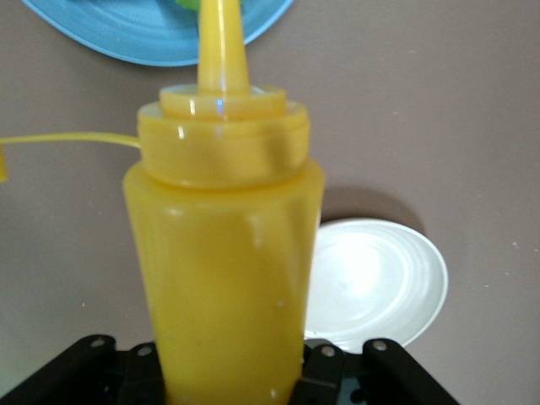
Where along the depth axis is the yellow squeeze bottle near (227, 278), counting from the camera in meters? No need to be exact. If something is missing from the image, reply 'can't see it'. 0.07
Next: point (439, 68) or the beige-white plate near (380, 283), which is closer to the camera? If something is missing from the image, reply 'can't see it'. point (439, 68)
